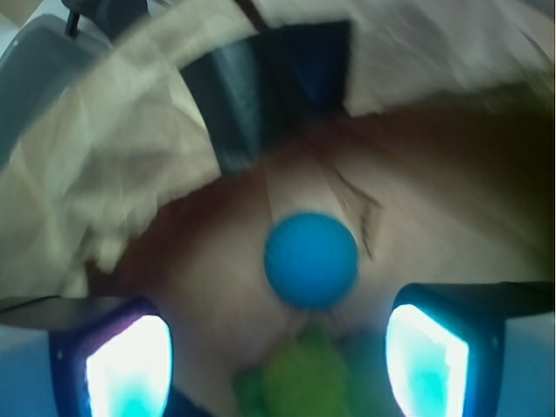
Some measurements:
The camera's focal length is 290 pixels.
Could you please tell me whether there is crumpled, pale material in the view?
Yes, there is.

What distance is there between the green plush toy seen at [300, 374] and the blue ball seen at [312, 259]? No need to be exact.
5 centimetres.

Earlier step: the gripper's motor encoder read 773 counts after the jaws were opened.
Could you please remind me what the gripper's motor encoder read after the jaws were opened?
The gripper's motor encoder read 773 counts after the jaws were opened.

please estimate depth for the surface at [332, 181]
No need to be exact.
15 centimetres.

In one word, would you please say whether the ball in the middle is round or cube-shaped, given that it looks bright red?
Round, though it's blue rather than red.

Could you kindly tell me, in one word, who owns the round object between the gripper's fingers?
Unknown

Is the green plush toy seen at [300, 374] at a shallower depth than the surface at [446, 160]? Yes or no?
Yes.

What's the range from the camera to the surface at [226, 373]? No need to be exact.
14 centimetres.

